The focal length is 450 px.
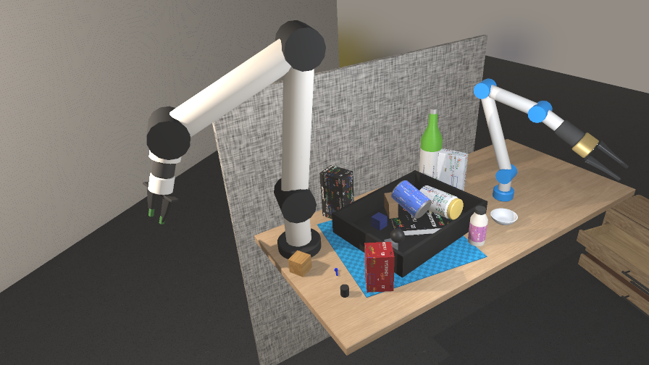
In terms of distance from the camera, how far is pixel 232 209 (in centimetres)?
160.8

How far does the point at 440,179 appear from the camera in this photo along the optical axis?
1.560 m

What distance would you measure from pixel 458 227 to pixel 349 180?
0.369 metres

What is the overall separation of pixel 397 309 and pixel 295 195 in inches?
16.01

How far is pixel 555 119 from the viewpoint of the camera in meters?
1.337

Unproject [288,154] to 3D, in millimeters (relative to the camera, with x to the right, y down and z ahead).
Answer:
(-97, -75, 1207)

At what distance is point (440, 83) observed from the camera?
190.0cm

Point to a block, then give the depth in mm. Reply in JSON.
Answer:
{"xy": [300, 263], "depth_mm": 1260}

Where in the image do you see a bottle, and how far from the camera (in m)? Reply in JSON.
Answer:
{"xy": [430, 145], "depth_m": 1.580}

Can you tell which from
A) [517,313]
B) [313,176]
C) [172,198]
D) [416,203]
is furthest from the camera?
[517,313]

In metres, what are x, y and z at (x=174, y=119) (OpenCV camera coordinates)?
(-0.367, -0.155, 1.094)

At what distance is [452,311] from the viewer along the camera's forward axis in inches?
90.53

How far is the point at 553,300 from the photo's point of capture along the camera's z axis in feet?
7.609

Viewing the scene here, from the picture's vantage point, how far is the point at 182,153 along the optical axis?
3.660 ft

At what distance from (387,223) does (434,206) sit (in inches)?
6.28

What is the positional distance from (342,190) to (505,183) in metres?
0.566

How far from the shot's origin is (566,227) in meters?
1.414

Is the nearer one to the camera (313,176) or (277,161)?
(277,161)

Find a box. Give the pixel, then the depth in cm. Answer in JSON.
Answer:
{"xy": [335, 189], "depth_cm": 144.5}

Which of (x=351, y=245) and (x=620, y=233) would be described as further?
(x=620, y=233)
